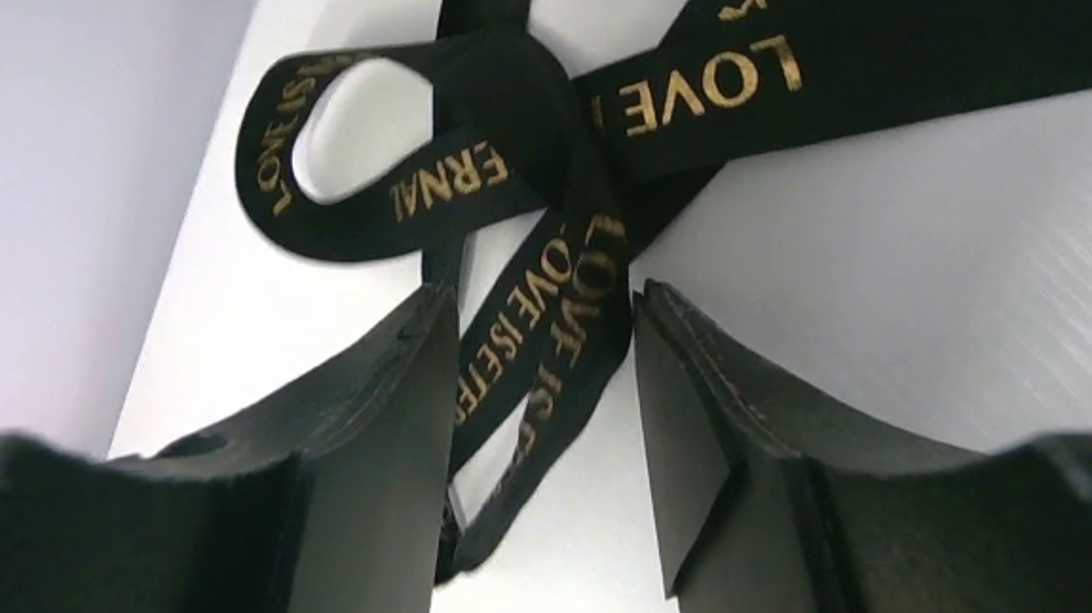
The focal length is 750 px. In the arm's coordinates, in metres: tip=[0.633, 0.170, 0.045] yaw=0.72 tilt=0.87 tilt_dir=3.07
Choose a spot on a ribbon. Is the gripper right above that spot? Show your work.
Ribbon: pixel (568, 152)
Spot straight below the gripper: (599, 264)
Gap right in the image ≈ -0.011 m
Gap up in the image ≈ 0.023 m
Image right, in the arm's axes = (cos(yaw), sin(yaw)) = (cos(0.72), sin(0.72)) = (0.752, 0.659)
Image up, in the arm's axes = (-sin(yaw), cos(yaw)) = (-0.659, 0.752)
Move = gap right × image right + gap up × image up = -0.011 × (0.752, 0.659) + 0.023 × (-0.659, 0.752) = (-0.023, 0.010) m
New position = tip + move = (0.633, 0.170) + (-0.023, 0.010) = (0.610, 0.180) m
Length of the move = √((-0.023)² + 0.010²) = 0.025 m
Lined up (within 0.02 m)? 0.025 ≥ 0.02, so no
